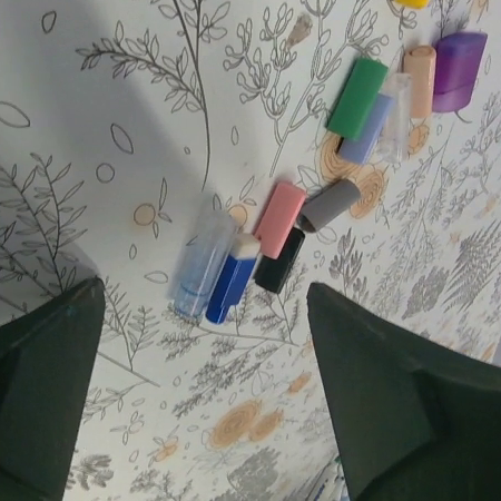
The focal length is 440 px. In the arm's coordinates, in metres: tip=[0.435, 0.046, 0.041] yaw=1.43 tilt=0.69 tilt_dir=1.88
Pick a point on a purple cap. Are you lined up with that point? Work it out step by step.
Purple cap: at (460, 50)
Spot straight below the gripper: (168, 258)
Error right in the picture ≈ 0.142 m
Error up in the picture ≈ 0.061 m
Picture right, in the arm's axes = (cos(yaw), sin(yaw)) = (cos(1.43), sin(1.43)) = (0.140, 0.990)
Picture up, in the arm's axes = (-sin(yaw), cos(yaw)) = (-0.990, 0.140)
Move = error right × picture right + error up × picture up = 0.142 × (0.140, 0.990) + 0.061 × (-0.990, 0.140) = (-0.041, 0.149) m
New position = tip + move = (0.435, 0.046) + (-0.041, 0.149) = (0.394, 0.195) m
Distance to move = √((-0.041)² + 0.149²) = 0.155 m
Lined up (within 0.02 m)? 0.155 ≥ 0.02, so no
